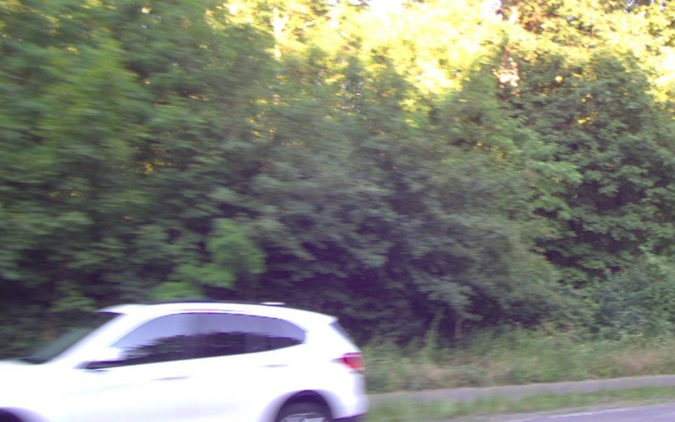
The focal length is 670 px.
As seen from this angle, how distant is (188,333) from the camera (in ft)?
19.0

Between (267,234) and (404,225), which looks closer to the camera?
(267,234)

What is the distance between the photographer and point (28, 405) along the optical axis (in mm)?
4878

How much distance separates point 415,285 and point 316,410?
10.3 m

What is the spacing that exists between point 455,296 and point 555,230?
8.93m

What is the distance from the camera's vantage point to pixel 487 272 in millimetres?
17953

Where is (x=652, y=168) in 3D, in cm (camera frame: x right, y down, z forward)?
(1042, -132, 2255)

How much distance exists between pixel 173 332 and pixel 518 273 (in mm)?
12672

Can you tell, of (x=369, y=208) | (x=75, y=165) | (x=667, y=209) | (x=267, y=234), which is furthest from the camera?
(x=667, y=209)

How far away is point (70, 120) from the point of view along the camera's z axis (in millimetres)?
11204

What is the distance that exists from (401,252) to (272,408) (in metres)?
9.77

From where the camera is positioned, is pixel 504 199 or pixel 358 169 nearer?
pixel 358 169

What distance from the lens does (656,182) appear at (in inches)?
868

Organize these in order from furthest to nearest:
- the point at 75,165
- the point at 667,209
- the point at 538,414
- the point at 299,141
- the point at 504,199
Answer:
the point at 667,209 > the point at 504,199 > the point at 299,141 > the point at 75,165 > the point at 538,414

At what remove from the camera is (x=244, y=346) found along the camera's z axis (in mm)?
5935

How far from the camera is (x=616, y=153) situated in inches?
881

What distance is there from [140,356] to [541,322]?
48.6 ft

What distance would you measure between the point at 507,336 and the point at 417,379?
418 centimetres

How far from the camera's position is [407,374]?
538 inches

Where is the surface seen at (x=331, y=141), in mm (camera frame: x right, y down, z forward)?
(-140, -1329, 13711)

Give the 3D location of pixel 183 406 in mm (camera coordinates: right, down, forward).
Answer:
(-1308, 1586, 5516)

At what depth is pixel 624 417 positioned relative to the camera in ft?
30.7
